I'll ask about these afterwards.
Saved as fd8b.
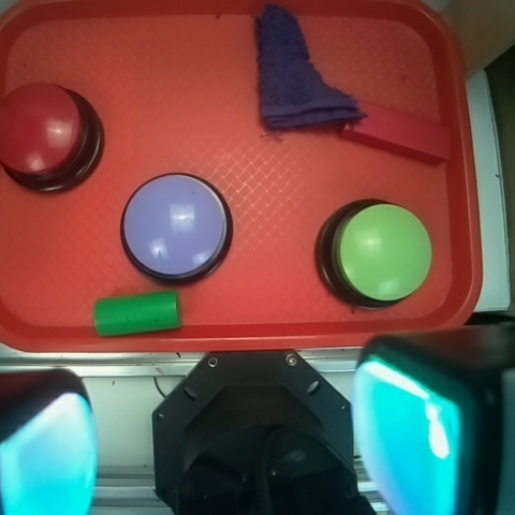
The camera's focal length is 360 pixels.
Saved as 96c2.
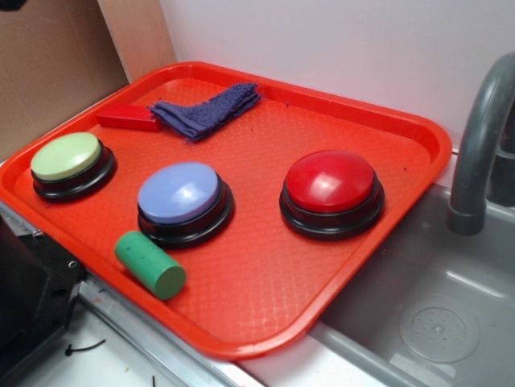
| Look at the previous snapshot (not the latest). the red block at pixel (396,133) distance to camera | 279 millimetres |
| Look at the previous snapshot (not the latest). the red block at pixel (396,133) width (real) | 34 millimetres |
